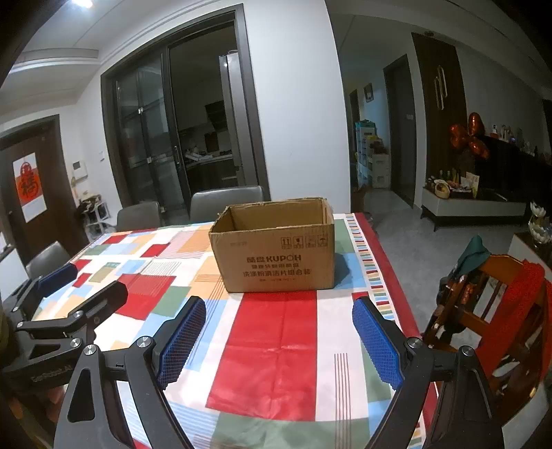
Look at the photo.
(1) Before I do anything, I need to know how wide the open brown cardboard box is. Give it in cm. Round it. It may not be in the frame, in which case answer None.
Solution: 23
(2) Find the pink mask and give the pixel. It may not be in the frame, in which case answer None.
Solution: None
